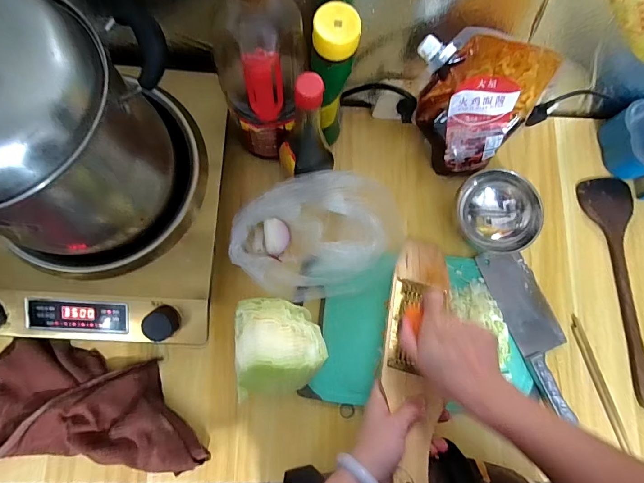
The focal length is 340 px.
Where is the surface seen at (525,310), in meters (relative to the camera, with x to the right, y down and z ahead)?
(0.324, 0.111, 0.549)

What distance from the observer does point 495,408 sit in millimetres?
339

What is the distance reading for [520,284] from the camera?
21.96 inches

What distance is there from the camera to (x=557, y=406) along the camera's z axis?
0.51 metres

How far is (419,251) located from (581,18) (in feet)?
1.22

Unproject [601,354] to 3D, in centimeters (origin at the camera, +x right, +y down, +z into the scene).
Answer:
(45.0, 18.3, 55.3)

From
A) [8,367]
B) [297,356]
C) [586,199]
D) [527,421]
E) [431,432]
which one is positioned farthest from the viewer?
[586,199]

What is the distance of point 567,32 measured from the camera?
1.602 feet

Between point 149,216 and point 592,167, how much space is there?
28.36 inches

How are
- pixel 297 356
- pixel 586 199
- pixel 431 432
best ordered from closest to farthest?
1. pixel 431 432
2. pixel 297 356
3. pixel 586 199

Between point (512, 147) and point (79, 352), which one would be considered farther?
point (512, 147)

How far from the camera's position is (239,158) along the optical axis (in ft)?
1.91

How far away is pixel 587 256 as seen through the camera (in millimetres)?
588

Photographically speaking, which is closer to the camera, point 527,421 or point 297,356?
point 527,421

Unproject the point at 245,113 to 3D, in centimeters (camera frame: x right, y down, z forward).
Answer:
(-10.2, -16.9, 46.0)

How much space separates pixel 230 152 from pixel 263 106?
0.18m

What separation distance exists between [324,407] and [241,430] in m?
0.13

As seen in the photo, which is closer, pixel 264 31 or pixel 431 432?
pixel 264 31

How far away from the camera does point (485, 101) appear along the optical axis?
49.7cm

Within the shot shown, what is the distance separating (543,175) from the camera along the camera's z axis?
608 millimetres

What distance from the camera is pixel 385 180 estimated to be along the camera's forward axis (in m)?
0.59

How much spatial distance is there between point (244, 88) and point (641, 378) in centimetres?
74.5

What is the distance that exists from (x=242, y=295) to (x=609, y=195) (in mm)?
649
